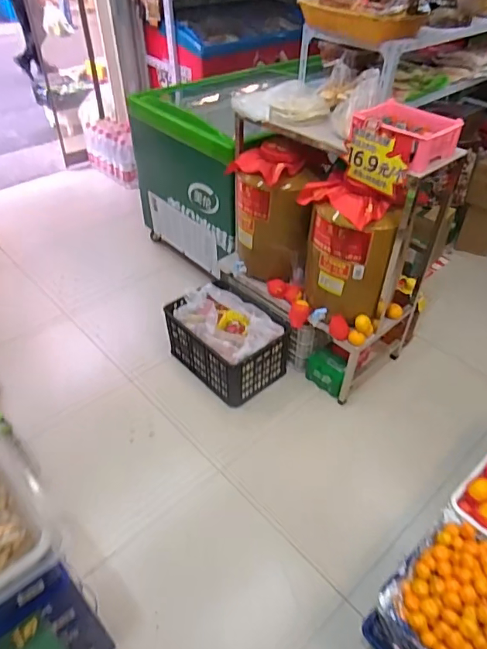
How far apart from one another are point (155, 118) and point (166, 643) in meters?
2.037

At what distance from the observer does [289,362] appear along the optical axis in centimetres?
202.5

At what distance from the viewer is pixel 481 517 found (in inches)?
43.15

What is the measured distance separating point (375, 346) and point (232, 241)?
2.595 ft

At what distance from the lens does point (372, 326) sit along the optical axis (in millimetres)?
1685

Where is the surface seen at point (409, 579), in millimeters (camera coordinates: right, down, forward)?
(380, 585, 1018)

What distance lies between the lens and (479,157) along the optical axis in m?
2.337

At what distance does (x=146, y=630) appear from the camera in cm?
128.8

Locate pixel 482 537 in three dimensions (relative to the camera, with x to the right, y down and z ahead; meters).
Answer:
(0.570, 0.506, 1.056)

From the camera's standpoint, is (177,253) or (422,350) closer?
(422,350)

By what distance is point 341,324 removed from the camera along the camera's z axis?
1.656 m

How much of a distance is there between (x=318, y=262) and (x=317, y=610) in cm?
111.7

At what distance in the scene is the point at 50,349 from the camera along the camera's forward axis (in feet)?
6.838

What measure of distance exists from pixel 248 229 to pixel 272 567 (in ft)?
3.935

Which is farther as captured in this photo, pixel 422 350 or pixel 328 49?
pixel 422 350

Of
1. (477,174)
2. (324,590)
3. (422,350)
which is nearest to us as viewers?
(324,590)

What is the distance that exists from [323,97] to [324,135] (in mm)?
164

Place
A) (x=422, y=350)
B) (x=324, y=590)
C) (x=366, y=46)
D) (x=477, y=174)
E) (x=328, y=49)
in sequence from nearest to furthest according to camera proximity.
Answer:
(x=324, y=590), (x=366, y=46), (x=328, y=49), (x=422, y=350), (x=477, y=174)

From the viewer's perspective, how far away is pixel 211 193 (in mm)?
2065

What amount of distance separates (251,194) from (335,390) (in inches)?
33.07

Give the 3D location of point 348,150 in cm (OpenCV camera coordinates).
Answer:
(32.6, -53.9, 145.5)

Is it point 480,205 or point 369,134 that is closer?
point 369,134

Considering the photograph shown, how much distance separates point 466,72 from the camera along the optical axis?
1.859 metres
